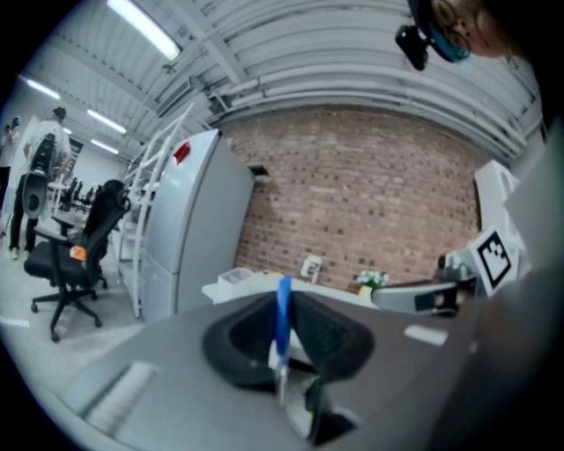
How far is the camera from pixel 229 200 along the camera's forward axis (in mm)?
882

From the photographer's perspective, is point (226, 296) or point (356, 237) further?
point (356, 237)

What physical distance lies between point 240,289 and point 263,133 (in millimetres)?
1527

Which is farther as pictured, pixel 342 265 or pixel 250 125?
pixel 250 125

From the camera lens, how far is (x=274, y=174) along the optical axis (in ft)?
3.748

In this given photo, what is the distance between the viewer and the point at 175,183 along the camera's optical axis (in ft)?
2.126

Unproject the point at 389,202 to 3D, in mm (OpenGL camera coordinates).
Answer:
(761, 168, -802)

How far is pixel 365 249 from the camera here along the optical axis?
810 mm

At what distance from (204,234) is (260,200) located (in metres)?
0.562

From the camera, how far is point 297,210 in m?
1.014

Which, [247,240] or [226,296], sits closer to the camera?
[226,296]

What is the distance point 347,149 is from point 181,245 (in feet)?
4.470

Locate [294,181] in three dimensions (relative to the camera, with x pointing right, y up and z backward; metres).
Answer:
(0.095, 0.360, -1.063)

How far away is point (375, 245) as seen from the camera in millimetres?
791

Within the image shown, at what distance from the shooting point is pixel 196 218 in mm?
656

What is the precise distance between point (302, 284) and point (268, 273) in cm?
24.5

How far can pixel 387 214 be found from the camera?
795 millimetres
